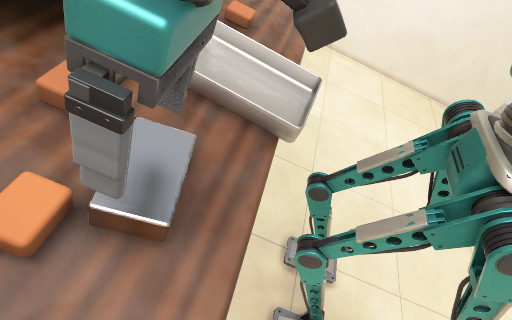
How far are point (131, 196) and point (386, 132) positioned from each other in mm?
1995

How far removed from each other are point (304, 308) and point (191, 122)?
91.8cm

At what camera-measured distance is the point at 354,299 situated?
118.9 centimetres

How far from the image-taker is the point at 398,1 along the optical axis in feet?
7.217

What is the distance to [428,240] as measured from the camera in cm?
58.0

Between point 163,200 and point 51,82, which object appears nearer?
point 163,200

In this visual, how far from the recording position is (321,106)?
1.948 meters

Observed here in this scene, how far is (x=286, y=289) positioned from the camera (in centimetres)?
111.8

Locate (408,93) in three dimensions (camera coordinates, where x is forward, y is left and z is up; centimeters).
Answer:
(252.2, -120.7, 52.6)

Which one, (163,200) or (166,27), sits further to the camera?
(163,200)

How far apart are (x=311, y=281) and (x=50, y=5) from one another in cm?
75.1

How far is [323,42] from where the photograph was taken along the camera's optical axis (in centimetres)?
17.8

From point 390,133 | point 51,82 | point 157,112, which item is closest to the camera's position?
point 51,82

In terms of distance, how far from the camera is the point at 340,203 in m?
1.481

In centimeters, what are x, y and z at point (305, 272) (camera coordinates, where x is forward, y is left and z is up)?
(76.0, -11.8, -26.8)

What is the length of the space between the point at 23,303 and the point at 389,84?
2667mm

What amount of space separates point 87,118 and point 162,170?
15.0cm

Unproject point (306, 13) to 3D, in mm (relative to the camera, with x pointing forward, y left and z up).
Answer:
(166, -26, 77)

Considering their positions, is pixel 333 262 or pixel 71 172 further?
pixel 333 262

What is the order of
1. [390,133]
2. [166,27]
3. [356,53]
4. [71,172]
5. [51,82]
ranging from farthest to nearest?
[356,53] → [390,133] → [51,82] → [71,172] → [166,27]

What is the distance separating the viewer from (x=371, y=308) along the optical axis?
1191 mm

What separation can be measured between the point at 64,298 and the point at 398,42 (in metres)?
2.644

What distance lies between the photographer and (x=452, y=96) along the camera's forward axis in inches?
100.78
